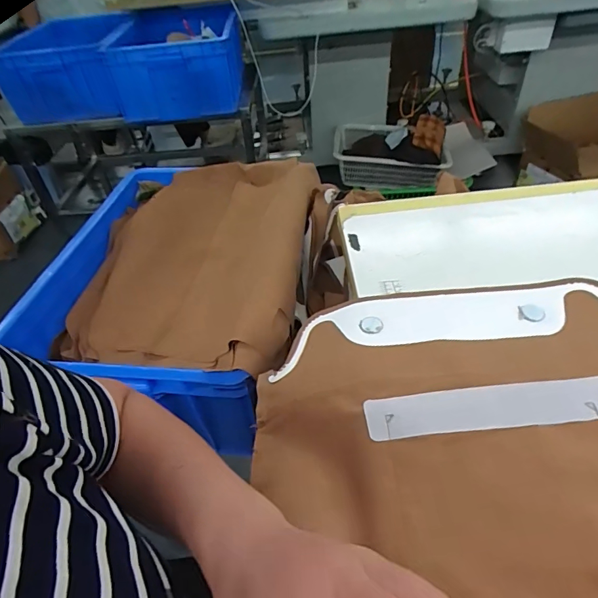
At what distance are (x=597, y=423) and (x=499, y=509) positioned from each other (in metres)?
0.111

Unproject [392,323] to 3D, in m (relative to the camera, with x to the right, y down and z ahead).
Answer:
(0.092, 0.025, 0.427)

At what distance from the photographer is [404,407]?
1.149 ft

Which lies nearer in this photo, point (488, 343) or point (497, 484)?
point (497, 484)

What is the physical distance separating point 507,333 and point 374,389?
14.3 centimetres

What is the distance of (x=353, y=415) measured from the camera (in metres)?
0.356

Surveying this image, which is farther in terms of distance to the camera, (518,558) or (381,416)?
(381,416)

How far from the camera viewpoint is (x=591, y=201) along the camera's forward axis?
573mm

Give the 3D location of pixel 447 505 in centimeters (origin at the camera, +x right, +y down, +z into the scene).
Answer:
(10.3, 14.3, 30.0)

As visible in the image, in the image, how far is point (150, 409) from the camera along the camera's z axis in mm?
341

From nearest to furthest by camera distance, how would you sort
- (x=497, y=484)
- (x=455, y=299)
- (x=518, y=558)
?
(x=518, y=558) < (x=497, y=484) < (x=455, y=299)

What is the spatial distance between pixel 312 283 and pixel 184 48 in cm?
96.1

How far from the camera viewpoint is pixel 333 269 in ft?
2.488

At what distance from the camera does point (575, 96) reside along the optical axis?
182.8cm

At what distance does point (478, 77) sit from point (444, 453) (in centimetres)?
225.1

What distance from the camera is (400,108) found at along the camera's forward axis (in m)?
2.225

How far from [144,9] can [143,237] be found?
115.5 centimetres

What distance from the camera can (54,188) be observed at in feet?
6.887

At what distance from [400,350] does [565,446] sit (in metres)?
0.145

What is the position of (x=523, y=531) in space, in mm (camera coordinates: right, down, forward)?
(149, 154, 288)

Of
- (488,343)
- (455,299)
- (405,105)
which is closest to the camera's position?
(488,343)

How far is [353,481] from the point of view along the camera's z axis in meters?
0.322

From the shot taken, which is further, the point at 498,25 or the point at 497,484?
the point at 498,25
